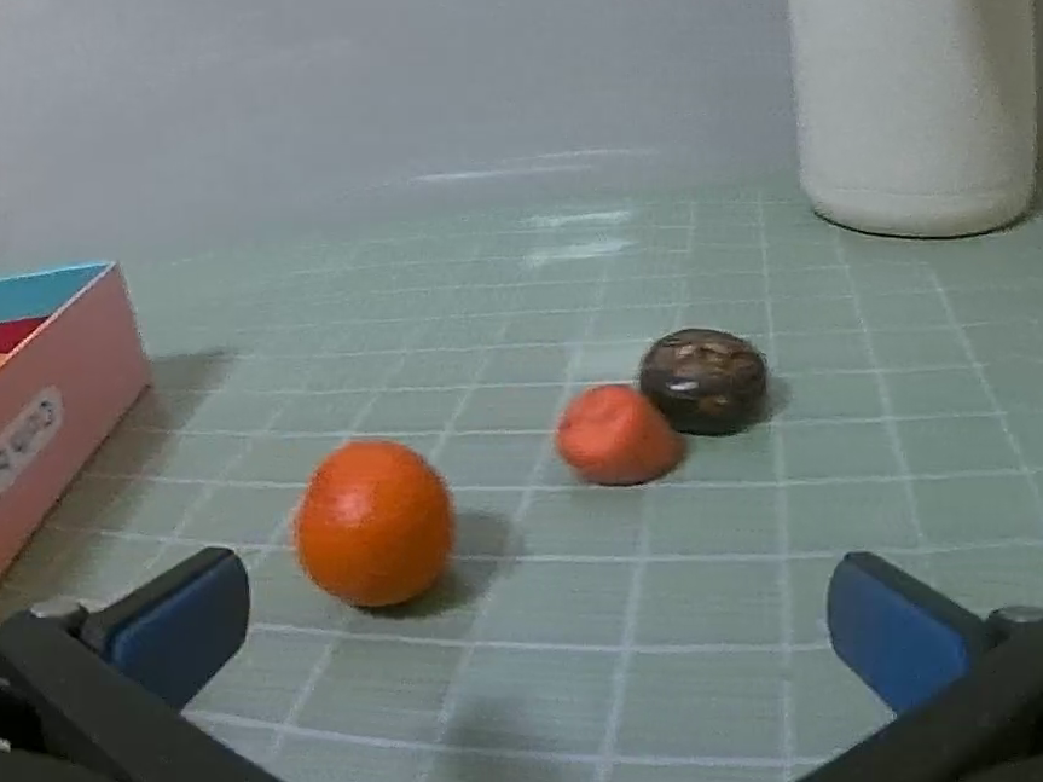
> If the arm on the image's left takes whichever of the two is further left, which does it take, the orange @ 374,523 or the dark fruit @ 703,381?
the orange
> To crop away whatever lies beyond the reddish fruit @ 619,435, on the side opposite the orange @ 374,523, which edge of the image would you trim, right or left?
right
